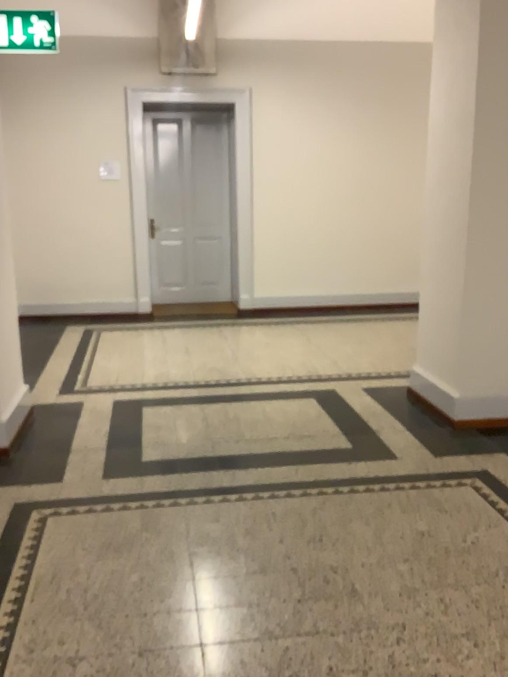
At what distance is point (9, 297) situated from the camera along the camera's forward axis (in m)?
4.16

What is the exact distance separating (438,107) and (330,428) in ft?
6.86

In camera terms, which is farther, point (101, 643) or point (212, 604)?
point (212, 604)

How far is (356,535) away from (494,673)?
0.91m

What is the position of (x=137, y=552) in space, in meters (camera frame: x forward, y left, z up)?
(2.89, 0.48, -0.88)

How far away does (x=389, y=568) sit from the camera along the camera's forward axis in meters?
2.76

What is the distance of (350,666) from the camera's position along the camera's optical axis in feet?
7.25

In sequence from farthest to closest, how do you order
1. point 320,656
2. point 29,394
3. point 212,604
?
point 29,394, point 212,604, point 320,656

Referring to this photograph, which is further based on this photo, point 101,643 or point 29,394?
point 29,394

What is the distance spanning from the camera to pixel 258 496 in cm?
342

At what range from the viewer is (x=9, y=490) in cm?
347

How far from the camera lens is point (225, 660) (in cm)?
224

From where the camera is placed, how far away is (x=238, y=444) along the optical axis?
407cm

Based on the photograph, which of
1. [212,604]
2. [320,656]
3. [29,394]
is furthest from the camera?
[29,394]

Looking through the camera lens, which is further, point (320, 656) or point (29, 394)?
point (29, 394)

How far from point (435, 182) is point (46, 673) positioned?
3474 millimetres

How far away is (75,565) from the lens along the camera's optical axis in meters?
2.79

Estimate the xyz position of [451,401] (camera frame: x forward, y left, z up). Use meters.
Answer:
(4.35, -1.22, -0.39)

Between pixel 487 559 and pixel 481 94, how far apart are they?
2.51m

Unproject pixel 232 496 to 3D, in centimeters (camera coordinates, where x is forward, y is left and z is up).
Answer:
(342, 10, -77)

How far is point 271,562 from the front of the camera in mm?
2816

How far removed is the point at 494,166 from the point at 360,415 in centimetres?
172

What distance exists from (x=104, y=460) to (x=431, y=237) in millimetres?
2432
